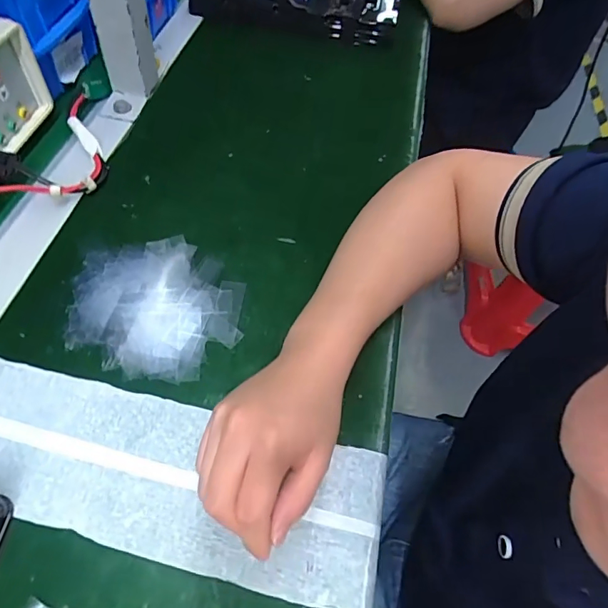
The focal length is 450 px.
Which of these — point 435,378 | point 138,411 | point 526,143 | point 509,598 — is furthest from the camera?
point 435,378

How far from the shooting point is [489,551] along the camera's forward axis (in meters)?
0.284

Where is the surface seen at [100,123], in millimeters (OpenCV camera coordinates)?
(-207, -184, 443)

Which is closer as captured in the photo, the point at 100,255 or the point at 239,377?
the point at 239,377

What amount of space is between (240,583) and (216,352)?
0.146m

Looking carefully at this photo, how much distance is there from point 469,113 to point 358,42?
326mm

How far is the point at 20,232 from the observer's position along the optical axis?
371mm

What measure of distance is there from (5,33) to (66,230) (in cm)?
17.0

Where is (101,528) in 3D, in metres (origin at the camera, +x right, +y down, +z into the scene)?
(-0.122, 0.134, 0.275)

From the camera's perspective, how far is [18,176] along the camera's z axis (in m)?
0.370

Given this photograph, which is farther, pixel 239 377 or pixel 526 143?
pixel 526 143

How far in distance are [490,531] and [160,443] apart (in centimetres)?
21.2

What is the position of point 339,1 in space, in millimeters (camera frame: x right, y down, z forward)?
(46, -395, 570)

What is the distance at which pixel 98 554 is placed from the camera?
0.268 m

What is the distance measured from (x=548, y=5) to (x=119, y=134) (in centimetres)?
60.6

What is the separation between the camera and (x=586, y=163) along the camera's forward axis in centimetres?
28.8

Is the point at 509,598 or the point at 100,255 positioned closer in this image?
the point at 509,598

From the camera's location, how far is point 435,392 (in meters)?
1.379

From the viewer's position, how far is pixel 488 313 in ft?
3.647

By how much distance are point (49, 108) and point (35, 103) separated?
0.049 feet

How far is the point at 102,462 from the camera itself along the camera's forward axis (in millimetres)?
293

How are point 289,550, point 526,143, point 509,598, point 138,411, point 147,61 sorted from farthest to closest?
point 526,143 > point 147,61 > point 138,411 > point 289,550 > point 509,598

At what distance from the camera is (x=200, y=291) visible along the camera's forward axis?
363 millimetres
